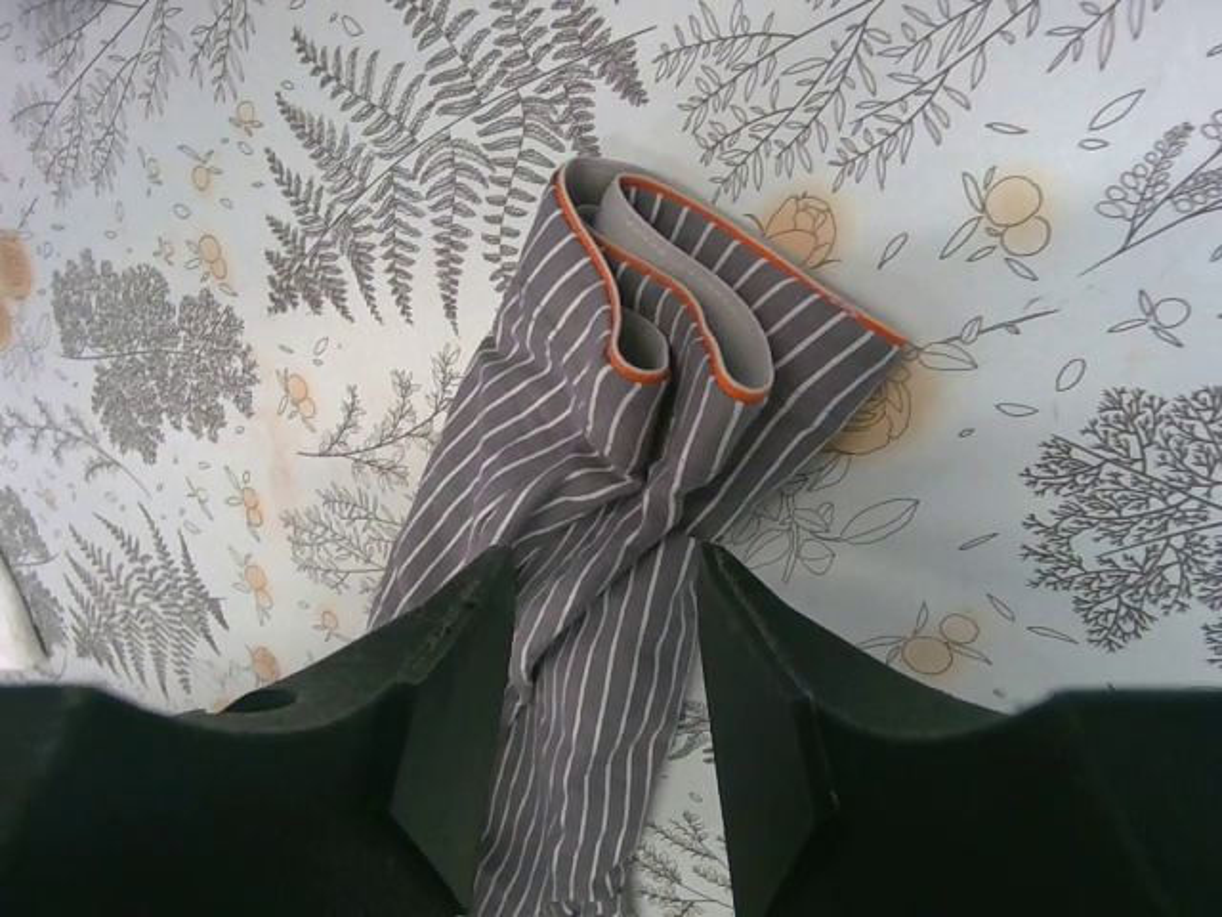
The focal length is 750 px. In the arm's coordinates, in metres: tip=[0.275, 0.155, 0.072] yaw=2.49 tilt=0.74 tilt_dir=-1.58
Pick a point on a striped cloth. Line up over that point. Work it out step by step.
Striped cloth: at (663, 367)
Going straight down, the gripper lands at: (657, 524)
Error right in the picture ≈ 0.004 m
Error up in the picture ≈ 0.037 m
Picture right, in the arm's axes = (cos(yaw), sin(yaw)) = (cos(2.49), sin(2.49)) = (-0.795, 0.606)
Picture up, in the arm's axes = (-sin(yaw), cos(yaw)) = (-0.606, -0.795)
Move = error right × picture right + error up × picture up = 0.004 × (-0.795, 0.606) + 0.037 × (-0.606, -0.795) = (-0.026, -0.027) m
Goal = tip + move = (0.275, 0.155) + (-0.026, -0.027) = (0.249, 0.128) m
Distance to move = √((-0.026)² + (-0.027)²) = 0.037 m
Lined up before moving (within 0.02 m)? 0.037 ≥ 0.02, so no
